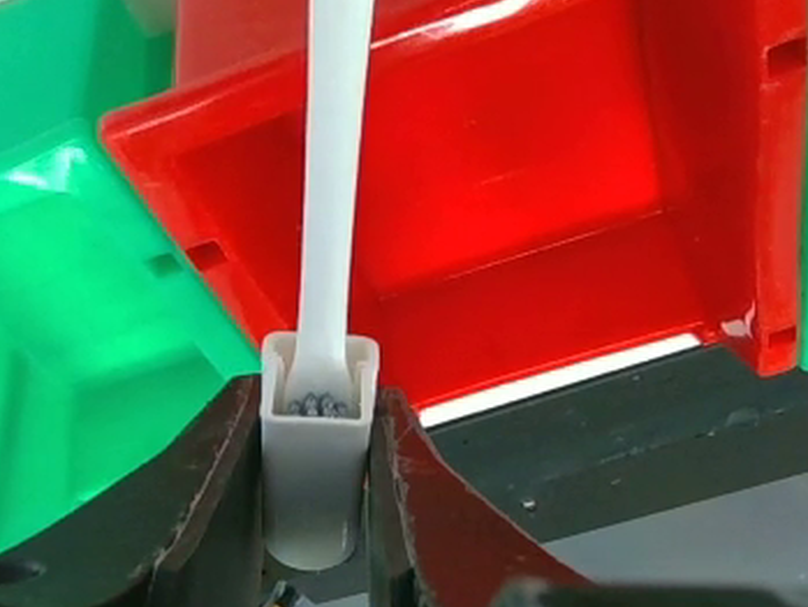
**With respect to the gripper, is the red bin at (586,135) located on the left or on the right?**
Right

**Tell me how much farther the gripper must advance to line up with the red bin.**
12.5 centimeters

